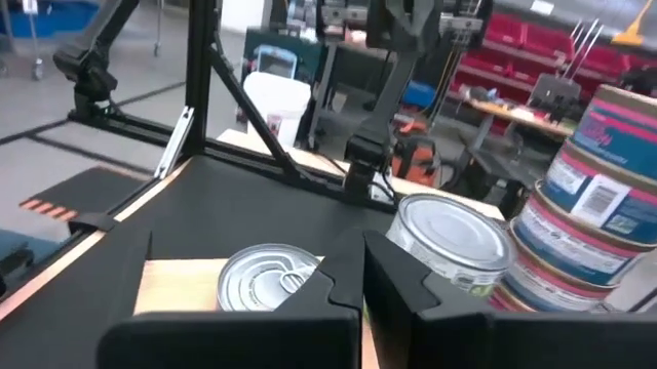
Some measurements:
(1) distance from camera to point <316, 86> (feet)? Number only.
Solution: 9.1
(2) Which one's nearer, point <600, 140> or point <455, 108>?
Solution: point <600, 140>
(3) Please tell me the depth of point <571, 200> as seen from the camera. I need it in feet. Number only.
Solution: 0.8
